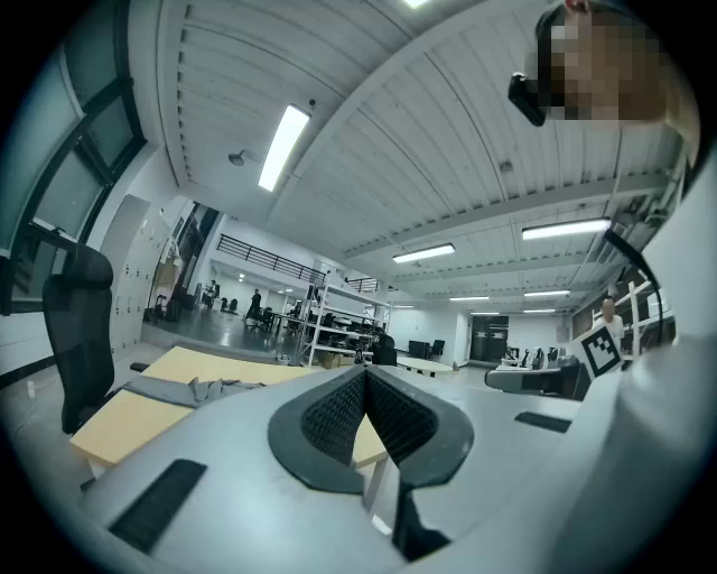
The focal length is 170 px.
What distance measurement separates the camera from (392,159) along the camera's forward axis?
5.053ft

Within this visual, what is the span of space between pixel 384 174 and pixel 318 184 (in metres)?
0.919

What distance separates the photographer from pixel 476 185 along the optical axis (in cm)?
154.3

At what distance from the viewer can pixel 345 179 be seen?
6.362 feet

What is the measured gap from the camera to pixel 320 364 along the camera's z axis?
3.281 m

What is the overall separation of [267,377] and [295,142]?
181.0cm

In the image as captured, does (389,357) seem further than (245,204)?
No

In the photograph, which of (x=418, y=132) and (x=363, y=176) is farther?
(x=363, y=176)

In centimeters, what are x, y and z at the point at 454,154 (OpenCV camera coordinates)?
(90.0, -128.0, 128.5)

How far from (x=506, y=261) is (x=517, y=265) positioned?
0.733ft

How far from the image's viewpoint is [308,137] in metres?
1.379

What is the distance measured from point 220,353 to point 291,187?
110.03 inches

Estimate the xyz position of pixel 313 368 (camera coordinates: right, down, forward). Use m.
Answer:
(-0.924, 1.581, 2.961)

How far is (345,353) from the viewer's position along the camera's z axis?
3463 millimetres

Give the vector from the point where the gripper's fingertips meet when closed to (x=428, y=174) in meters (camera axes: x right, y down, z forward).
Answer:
(0.730, -1.283, 1.501)

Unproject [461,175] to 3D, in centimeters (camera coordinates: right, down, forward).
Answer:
(107.5, -119.2, 149.4)

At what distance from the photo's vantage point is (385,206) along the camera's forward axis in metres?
2.307

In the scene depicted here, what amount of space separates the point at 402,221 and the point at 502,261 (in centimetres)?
234.6

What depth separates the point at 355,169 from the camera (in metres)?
1.759

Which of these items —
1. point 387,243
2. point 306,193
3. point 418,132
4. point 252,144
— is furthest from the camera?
point 387,243

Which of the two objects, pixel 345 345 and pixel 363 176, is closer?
pixel 363 176

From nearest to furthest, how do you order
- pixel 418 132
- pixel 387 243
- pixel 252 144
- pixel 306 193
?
pixel 418 132 < pixel 252 144 < pixel 306 193 < pixel 387 243

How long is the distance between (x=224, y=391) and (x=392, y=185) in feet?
7.746

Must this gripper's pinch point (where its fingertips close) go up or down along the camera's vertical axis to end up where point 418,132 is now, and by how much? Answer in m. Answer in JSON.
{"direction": "up", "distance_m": 1.432}

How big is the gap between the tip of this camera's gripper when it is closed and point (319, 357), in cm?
371.5

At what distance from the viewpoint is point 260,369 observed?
967 mm

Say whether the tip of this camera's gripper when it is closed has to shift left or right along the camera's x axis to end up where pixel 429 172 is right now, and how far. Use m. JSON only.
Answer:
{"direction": "right", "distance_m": 0.731}
